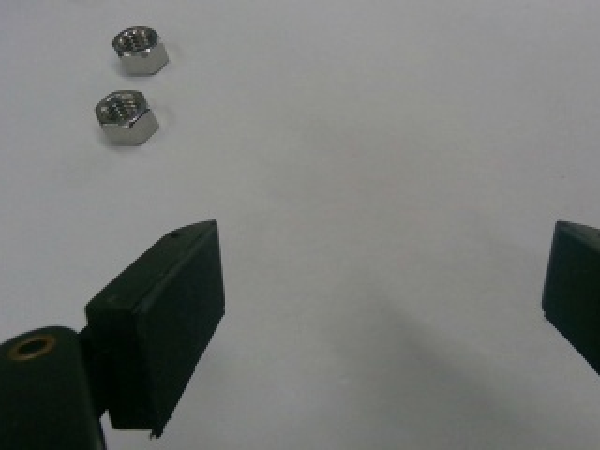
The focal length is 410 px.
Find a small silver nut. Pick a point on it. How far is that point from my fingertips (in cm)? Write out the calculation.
Where the fingertips would meet: at (376, 248), depth ≈ 11.2 cm
Small silver nut: at (139, 47), depth ≈ 19.4 cm
Ahead = object depth − fingertip depth = 19.4 − 11.2 = 8.2 cm
Right of the fingertips ≈ -10.7 cm
Down from the fingertips ≈ -9.1 cm
Distance = √(ahead² + right² + down²) = √(8.2² + (-10.7)² + (-9.1)²) = 16.3 cm
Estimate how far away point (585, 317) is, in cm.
8.3
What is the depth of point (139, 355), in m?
0.064
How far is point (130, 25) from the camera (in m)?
0.214
